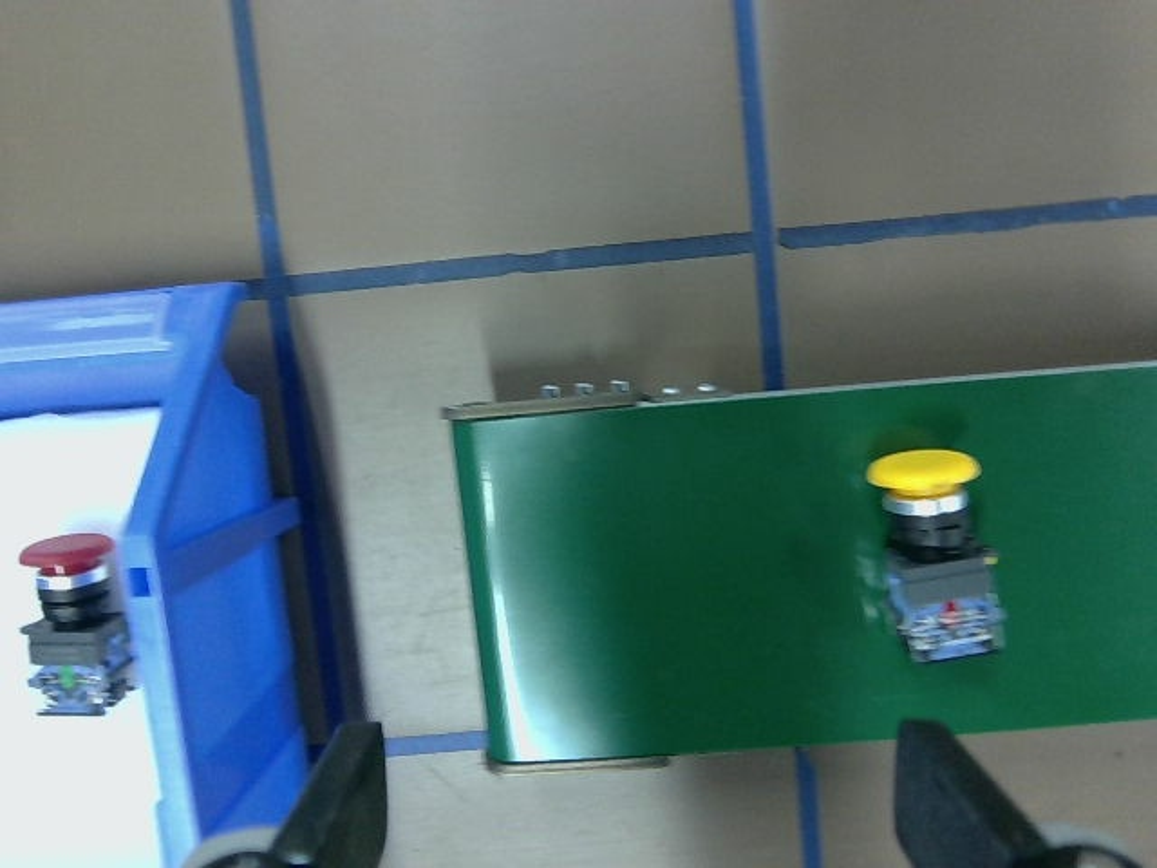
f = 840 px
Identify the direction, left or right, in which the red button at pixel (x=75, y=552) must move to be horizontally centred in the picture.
right
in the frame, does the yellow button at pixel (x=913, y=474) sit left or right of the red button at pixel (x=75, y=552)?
right
